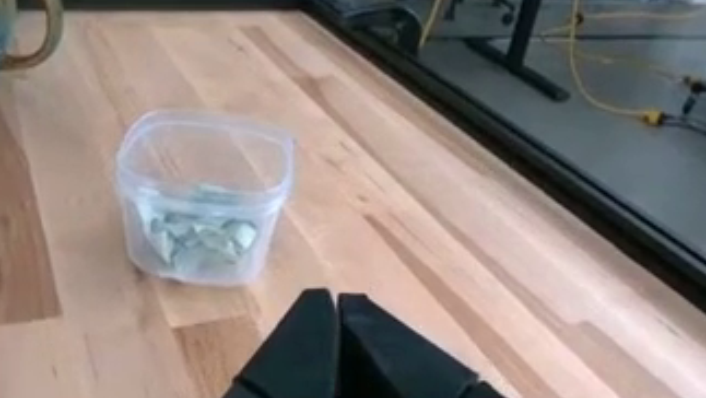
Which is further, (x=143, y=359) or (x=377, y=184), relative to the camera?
(x=377, y=184)

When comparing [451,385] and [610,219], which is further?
[610,219]

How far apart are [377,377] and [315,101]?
498mm

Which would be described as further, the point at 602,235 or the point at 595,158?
the point at 595,158

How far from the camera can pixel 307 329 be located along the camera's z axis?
0.293 ft

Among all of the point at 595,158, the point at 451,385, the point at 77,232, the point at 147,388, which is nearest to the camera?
the point at 451,385

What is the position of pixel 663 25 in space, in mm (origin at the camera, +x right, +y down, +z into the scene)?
(1862, -1053, 4484)

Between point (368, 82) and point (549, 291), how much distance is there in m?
0.29

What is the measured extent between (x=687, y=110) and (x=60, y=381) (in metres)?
3.44

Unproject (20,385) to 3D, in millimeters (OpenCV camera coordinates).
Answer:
(-132, 74, 266)

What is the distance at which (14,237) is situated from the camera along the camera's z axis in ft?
1.13

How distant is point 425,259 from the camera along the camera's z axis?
0.40 m

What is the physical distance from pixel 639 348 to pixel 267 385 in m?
0.33

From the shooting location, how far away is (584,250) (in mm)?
436

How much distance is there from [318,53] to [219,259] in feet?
1.21

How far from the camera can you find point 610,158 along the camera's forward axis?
2761mm

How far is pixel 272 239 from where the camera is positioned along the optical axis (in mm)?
385

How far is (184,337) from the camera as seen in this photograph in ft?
1.01

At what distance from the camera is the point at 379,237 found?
16.01 inches

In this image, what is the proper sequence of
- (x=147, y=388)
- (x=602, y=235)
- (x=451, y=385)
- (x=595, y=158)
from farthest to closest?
(x=595, y=158) > (x=602, y=235) > (x=147, y=388) > (x=451, y=385)

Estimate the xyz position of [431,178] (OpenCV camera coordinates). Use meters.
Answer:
(0.051, -0.014, 0.484)

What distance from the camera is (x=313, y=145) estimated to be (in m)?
0.50

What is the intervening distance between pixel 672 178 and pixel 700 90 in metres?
0.91
